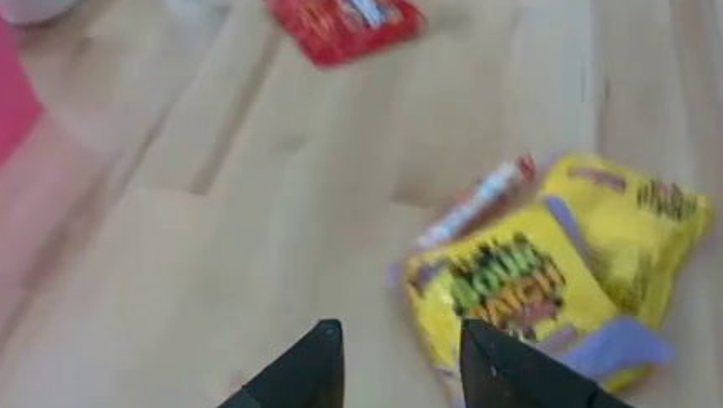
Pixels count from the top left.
Q: Would you say the red packet @ (343, 14) is less than 170 millimetres from the gripper's fingertips? Yes or no?
A: No
Q: On which side, left or right, of the fingers is the yellow plastic candy packet @ (510, 278)?
A: Right
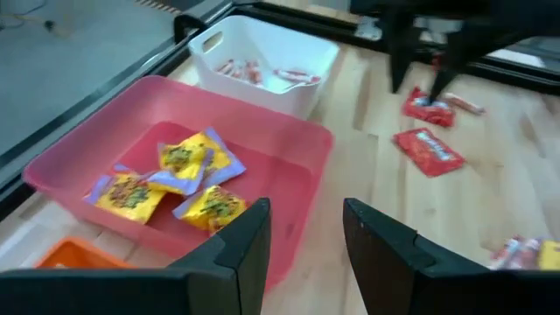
Q: Would you say the red packet @ (436, 158) is less than 210 millimetres from the gripper's fingertips? Yes or no?
A: No
Q: On which side, left or right, of the fingers is the pink basket @ (164, 109)?
A: Left
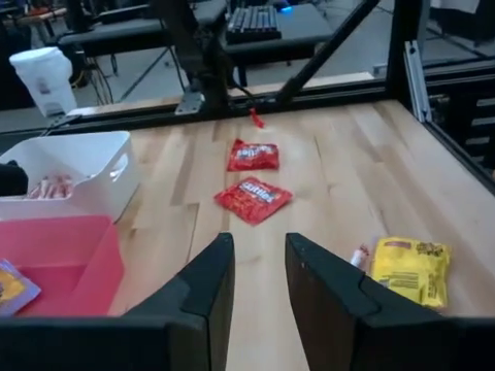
Q: Would you say the red packet @ (253, 199) is less than 200 millimetres from the gripper's fingertips? Yes or no?
A: No
Q: On which side, left or right, of the fingers is the pink basket @ (60, 248)?
A: Left
